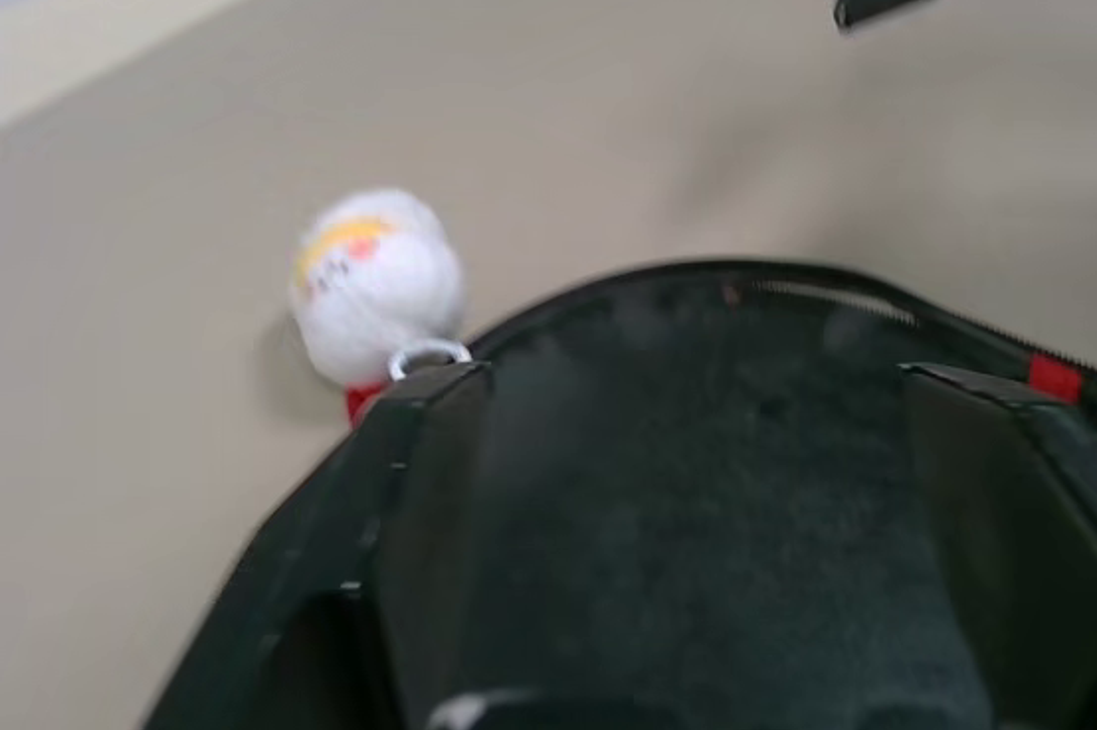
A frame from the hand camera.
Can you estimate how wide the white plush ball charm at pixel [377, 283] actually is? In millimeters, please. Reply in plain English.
The breadth of the white plush ball charm at pixel [377, 283] is about 52 mm.
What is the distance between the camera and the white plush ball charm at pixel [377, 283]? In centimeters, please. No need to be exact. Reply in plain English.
The camera sees the white plush ball charm at pixel [377, 283] at a depth of 23 cm.
